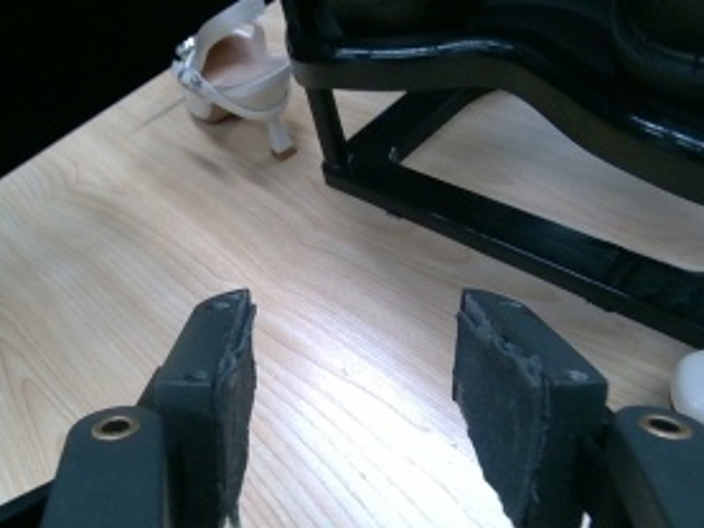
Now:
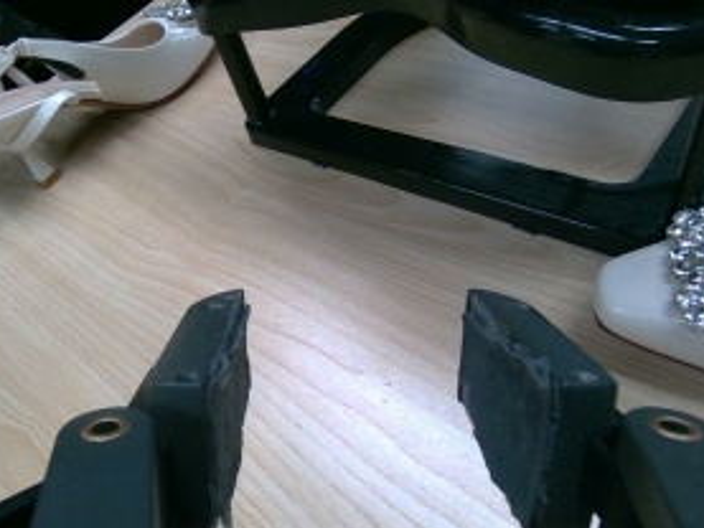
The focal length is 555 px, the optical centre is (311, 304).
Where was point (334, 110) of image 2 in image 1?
[408, 160]
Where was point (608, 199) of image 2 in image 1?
[689, 287]
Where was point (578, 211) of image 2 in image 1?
[656, 296]
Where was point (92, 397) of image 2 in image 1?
hidden
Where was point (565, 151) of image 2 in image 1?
[642, 229]
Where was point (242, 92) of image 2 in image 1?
[324, 135]
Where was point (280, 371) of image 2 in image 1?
[346, 420]
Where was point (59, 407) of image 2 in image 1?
hidden
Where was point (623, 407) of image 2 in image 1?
hidden
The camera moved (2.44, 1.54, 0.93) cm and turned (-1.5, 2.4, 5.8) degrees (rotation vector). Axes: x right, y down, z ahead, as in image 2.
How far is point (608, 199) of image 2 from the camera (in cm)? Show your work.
In image 1: (689, 287)
Lens distortion: small
Corrected for the turn = (689, 287) rotated by (1.5, -2.4, -5.8) degrees = (652, 237)
Disparity in x = 652 - 608 = 44 px
Pixels from centre = 652 - 311 = 341 px
Depth = (focal length * move right - pixels from centre * move ahead) / disparity = (555 * 2.44 - 341 * 0.93) / 44 = (1354.2 - 317.13) / 44 = 1037.07 / 44 = 23.6 cm
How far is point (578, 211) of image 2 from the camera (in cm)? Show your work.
In image 1: (656, 296)
Lens distortion: small
Corrected for the turn = (656, 296) rotated by (1.5, -2.4, -5.8) degrees = (622, 249)
Disparity in x = 622 - 578 = 44 px
Pixels from centre = 622 - 311 = 311 px
Depth = (focal length * move right - pixels from centre * move ahead) / disparity = (555 * 2.44 - 311 * 0.93) / 44 = (1354.2 - 289.23) / 44 = 1064.97 / 44 = 24.2 cm
